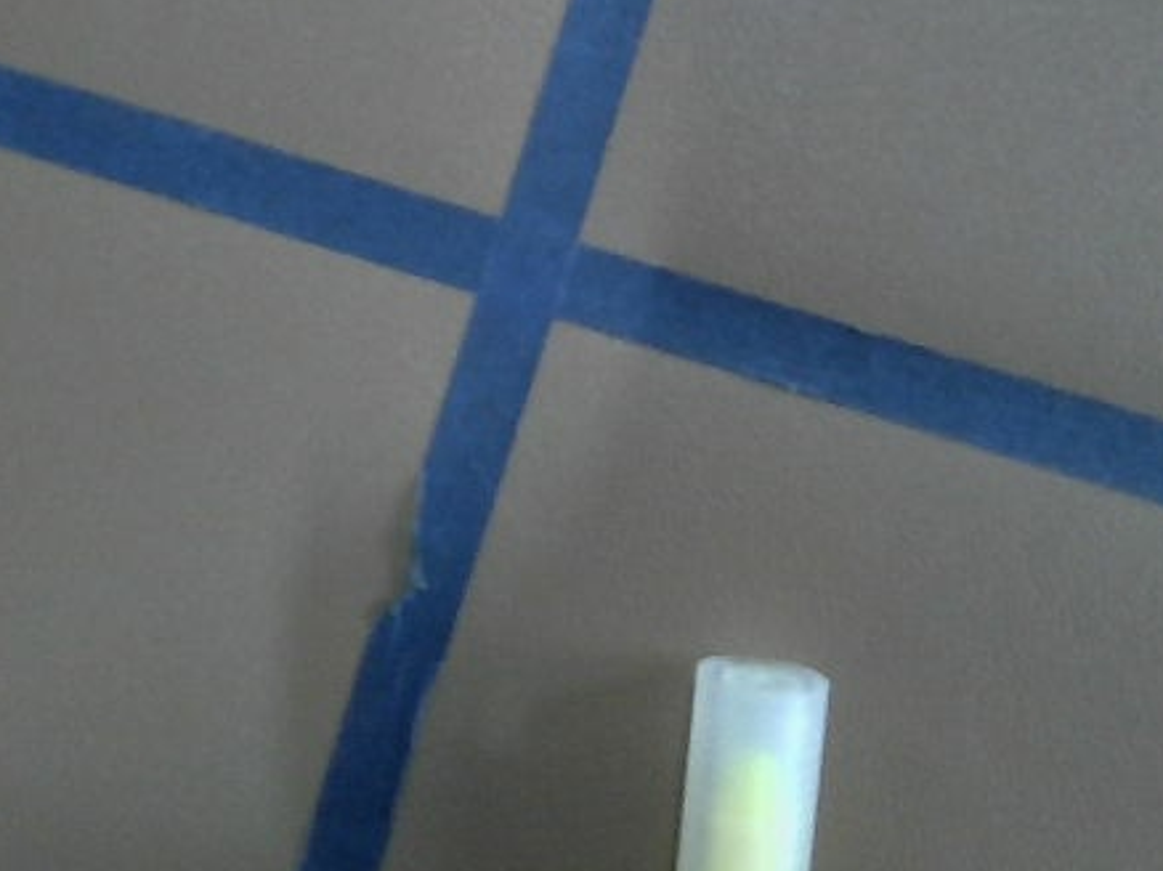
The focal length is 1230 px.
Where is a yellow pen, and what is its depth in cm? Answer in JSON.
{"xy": [758, 800], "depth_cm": 14.2}
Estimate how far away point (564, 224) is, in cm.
15.5
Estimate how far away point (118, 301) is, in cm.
15.7
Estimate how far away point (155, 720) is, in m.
0.156
